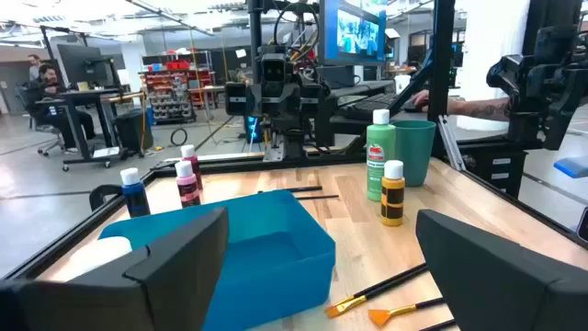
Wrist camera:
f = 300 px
Distance the end effector must still advance to come level with the green bottle at [380, 138]? Answer: around 15.4 inches
Ignoring left-right and up-down, how far ahead of the fingers along the gripper's pointing direction is the yellow bottle at [392, 179]? Answer: around 12.5 inches
What's the sideways correction so the jaws line up with the yellow bottle at [392, 179]? Answer: right by 5.2 inches
Looking at the image, how far left or right of the fingertips is the green bottle at [380, 138]? Answer: right by 5.1 inches
